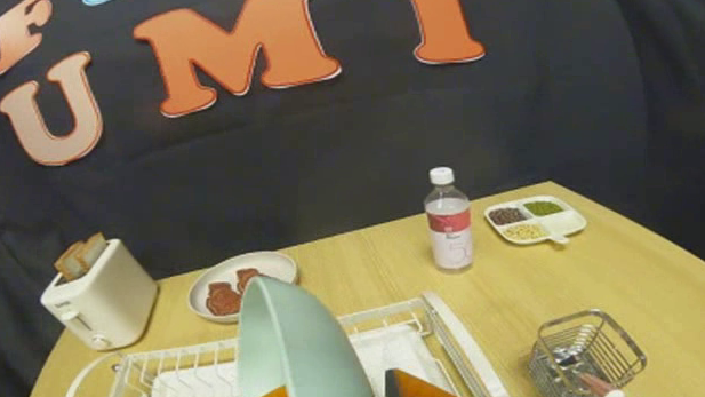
Prompt: The spot at (x=582, y=253) is how far from the camera? Use a full sentence.
Response: Along the camera's viewing axis, the spot at (x=582, y=253) is 48.4 centimeters out.

Prompt: How far does the spot at (x=302, y=61) lie from the point of view of this shot? Use a full sentence.
Response: The range from the camera to the spot at (x=302, y=61) is 64.6 centimeters.

Prompt: Depth to the spot at (x=641, y=101), please. Use a full sentence.
Response: The spot at (x=641, y=101) lies at roughly 73.8 centimeters from the camera.

Prompt: Is the spot at (x=609, y=364) nearer the camera than the spot at (x=167, y=285), or is it the reverse? Use a full sentence.
Response: Comparing the spot at (x=609, y=364) and the spot at (x=167, y=285), the smaller distance from the camera belongs to the spot at (x=609, y=364).

